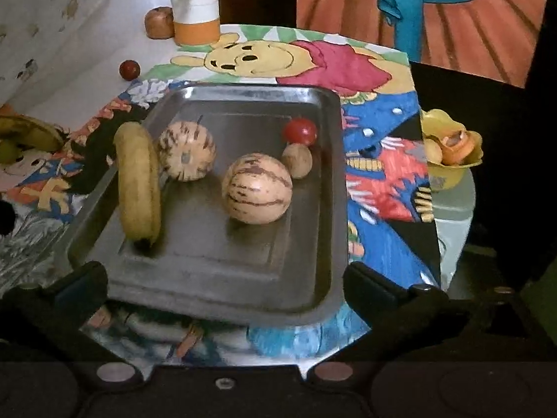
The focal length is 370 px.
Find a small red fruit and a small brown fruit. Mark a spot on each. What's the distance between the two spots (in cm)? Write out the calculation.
Small red fruit: pixel (299, 131), depth ≈ 34.3 cm
Small brown fruit: pixel (297, 160), depth ≈ 31.1 cm
Difference across the image ≈ 2.9 cm
Depth difference = 34.3 - 31.1 = 3.2 cm
Distance = sqrt(difference across the image^2 + depth difference^2) = sqrt(2.9^2 + 3.2^2) = 4.3 cm
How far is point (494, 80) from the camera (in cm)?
70.9
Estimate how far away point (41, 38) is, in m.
0.437
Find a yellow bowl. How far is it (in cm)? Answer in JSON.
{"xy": [452, 144], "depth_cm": 62.8}
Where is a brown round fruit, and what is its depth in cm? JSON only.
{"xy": [159, 22], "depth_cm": 63.2}
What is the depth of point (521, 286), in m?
0.731
